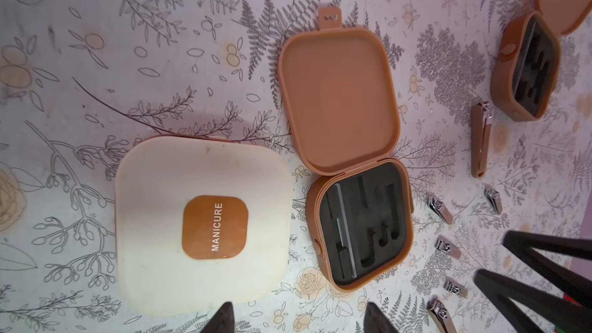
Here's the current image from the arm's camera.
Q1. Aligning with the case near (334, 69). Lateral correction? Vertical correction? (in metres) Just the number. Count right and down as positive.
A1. (+0.027, -0.085)

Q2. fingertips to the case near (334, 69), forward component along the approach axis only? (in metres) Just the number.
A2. 0.146

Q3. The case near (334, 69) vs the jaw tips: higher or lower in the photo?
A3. higher

